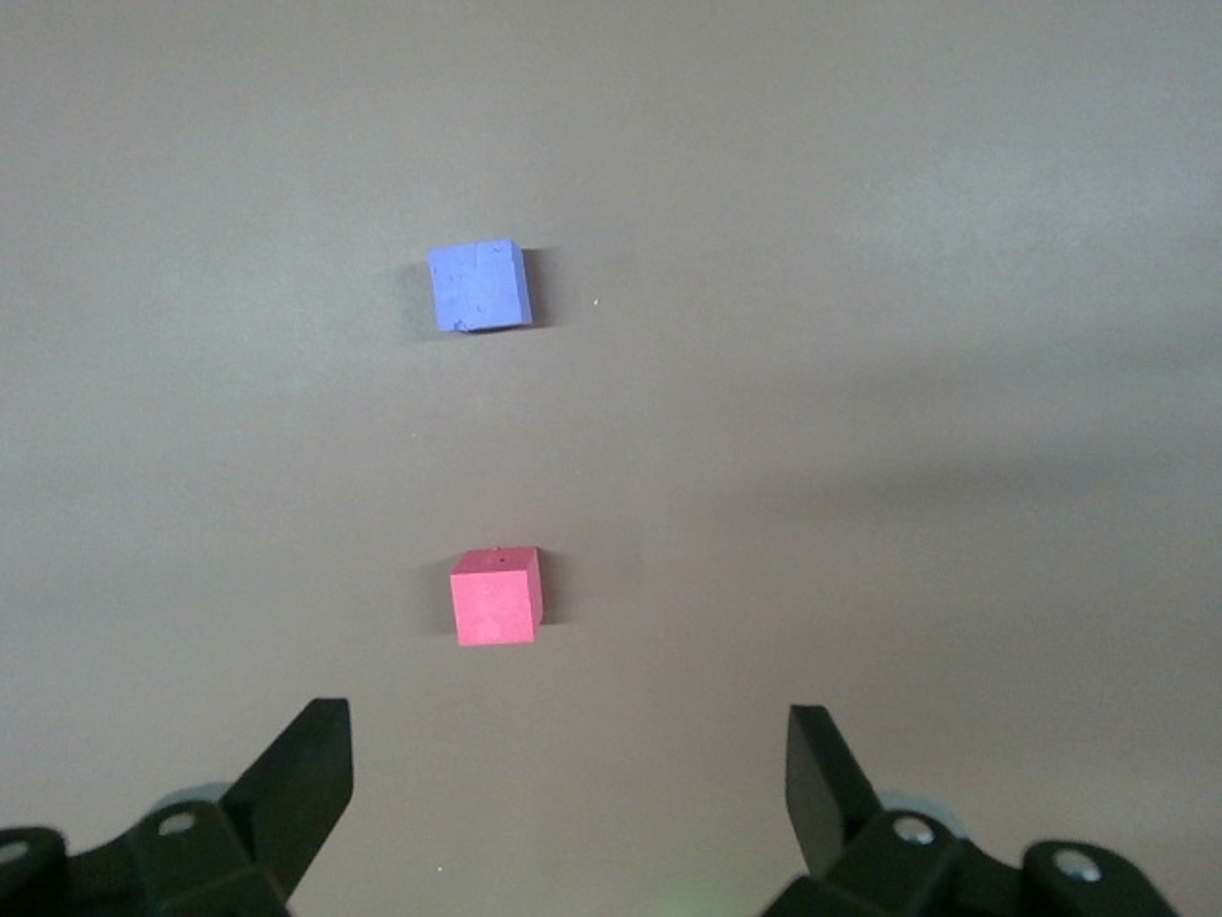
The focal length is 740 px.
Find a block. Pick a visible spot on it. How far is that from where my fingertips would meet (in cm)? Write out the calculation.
Where the fingertips would meet: at (570, 746), depth ≈ 16.4 cm
Block: at (493, 583), depth ≈ 56.9 cm
Ahead = object depth - fingertip depth = 56.9 - 16.4 = 40.5 cm
Right of the fingertips ≈ -8.4 cm
Down from the fingertips ≈ 2.7 cm
Straight-line distance = sqrt(ahead^2 + right^2 + down^2) = sqrt(40.5^2 + (-8.4)^2 + 2.7^2) = 41.4 cm
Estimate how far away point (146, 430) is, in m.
0.611
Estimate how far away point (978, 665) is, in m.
0.636
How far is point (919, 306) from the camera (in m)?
0.582
